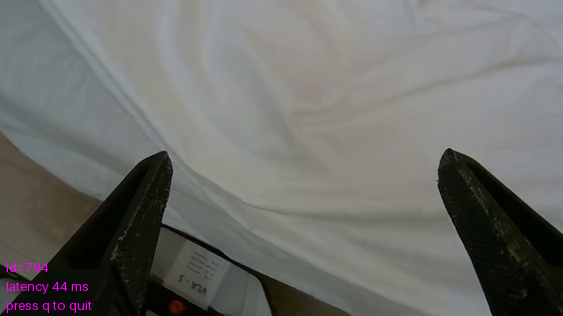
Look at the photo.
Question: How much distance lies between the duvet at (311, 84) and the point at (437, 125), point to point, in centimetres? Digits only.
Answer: 11.3

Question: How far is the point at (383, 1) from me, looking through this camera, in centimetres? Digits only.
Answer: 35.6

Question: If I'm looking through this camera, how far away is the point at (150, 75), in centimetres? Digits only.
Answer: 36.3

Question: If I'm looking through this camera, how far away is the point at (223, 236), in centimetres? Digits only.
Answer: 52.1

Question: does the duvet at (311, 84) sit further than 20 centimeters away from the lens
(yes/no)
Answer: yes

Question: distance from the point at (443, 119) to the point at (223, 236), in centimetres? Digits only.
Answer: 34.1

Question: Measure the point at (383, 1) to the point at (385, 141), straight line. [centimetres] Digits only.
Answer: 14.7

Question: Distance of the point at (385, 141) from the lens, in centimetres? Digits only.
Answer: 30.7

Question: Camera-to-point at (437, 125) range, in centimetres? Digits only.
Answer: 30.6

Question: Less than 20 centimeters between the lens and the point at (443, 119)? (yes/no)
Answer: no

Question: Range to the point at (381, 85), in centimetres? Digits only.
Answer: 32.0

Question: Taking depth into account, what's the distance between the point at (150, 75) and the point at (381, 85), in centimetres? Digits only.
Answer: 22.3

